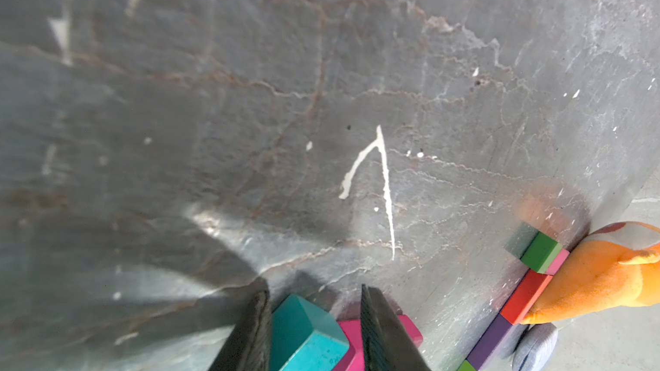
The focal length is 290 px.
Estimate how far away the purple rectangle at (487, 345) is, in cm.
30.0
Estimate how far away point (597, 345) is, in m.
0.58
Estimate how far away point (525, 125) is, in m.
0.14
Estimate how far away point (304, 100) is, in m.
0.07
